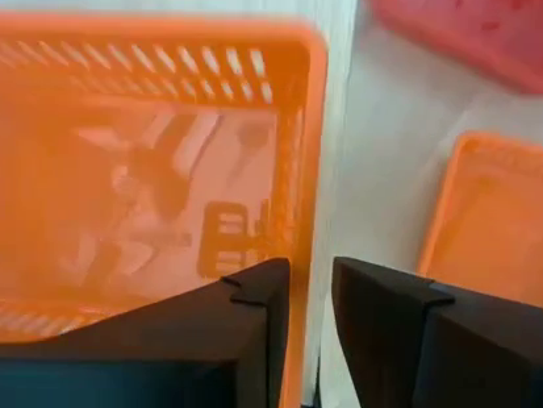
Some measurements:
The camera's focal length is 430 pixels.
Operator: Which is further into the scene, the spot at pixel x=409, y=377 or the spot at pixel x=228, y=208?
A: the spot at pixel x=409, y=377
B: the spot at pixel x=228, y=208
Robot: B
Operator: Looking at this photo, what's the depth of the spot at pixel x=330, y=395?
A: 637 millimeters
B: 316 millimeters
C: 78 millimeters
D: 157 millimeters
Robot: B
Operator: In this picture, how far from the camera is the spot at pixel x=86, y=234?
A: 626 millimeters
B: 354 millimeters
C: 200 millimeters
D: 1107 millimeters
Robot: C
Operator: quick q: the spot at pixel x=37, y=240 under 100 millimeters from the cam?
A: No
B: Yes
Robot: A
